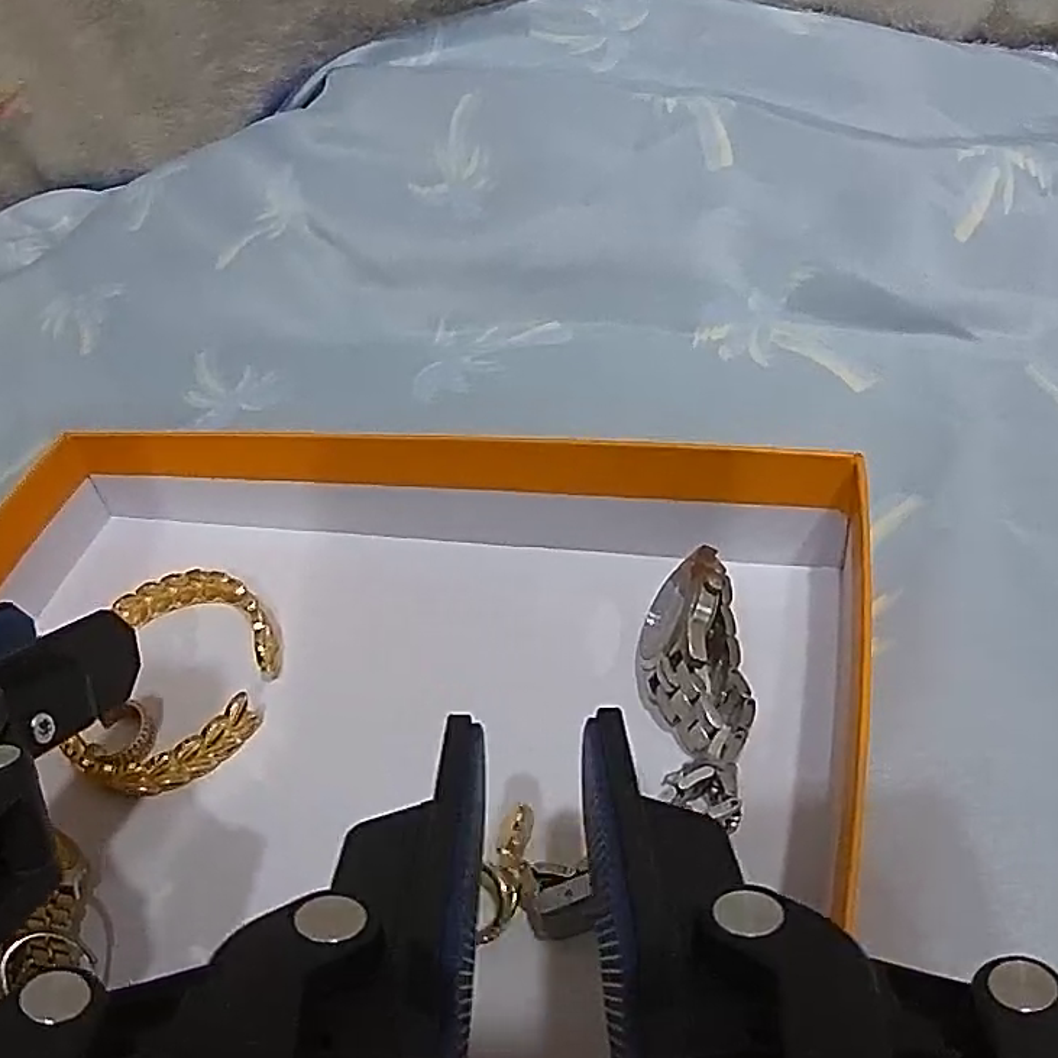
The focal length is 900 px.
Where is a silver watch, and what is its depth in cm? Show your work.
Position in the image: (686, 659)
Edges: (645, 702), (746, 682)
Size in pixels = √((746 - 645)² + (702 - 682)²) = 103 px
Real size ≈ 1.9 cm
Depth = focal length × real size / size in pixels = 900 × 1.9 / 103 = 16.6 cm
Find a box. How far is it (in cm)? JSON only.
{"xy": [430, 579], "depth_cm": 20.1}
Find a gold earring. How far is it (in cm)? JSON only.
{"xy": [132, 769], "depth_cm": 17.1}
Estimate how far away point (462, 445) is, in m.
0.190
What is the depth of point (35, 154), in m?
0.414
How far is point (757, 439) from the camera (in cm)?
21.9
